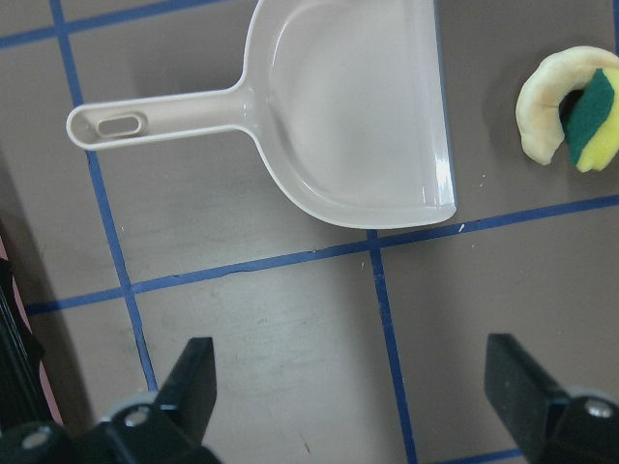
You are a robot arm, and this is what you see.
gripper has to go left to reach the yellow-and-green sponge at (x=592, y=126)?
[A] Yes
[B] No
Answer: [B]
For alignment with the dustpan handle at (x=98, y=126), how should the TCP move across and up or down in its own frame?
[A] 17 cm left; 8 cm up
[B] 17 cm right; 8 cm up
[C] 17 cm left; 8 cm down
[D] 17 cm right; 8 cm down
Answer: [A]
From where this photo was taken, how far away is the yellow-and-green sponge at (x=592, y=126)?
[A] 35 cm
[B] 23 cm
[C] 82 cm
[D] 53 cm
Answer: [A]
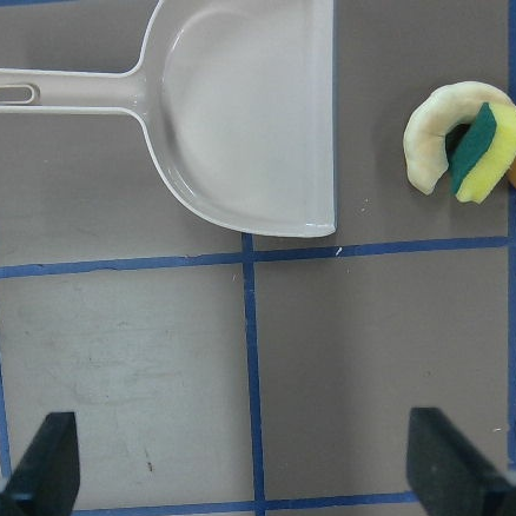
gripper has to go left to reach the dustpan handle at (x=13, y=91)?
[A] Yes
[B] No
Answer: [A]
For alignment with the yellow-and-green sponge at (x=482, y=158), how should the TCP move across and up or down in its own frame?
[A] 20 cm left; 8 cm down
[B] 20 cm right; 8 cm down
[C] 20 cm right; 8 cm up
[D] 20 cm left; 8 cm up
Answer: [C]
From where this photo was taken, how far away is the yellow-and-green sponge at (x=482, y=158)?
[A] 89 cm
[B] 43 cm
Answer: [B]
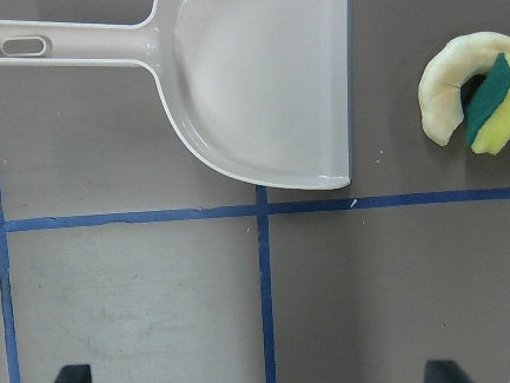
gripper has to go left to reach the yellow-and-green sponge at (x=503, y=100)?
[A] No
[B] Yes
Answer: [A]
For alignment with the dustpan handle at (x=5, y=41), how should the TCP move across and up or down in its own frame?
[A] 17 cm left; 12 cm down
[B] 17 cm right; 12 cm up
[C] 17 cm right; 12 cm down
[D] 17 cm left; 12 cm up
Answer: [D]
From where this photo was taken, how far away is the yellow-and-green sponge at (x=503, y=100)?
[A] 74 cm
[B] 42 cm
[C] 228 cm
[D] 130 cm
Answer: [B]
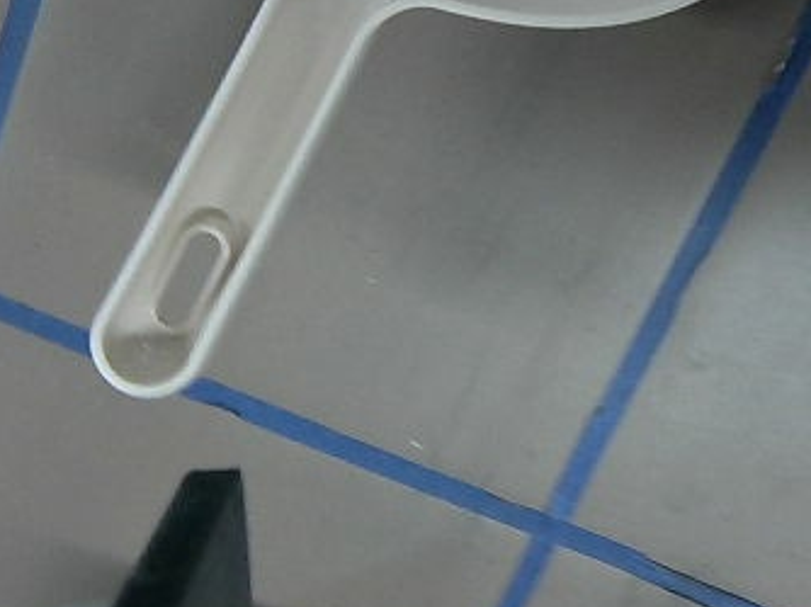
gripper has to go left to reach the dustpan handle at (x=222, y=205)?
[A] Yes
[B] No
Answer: [A]
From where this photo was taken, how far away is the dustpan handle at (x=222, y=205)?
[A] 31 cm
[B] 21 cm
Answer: [A]
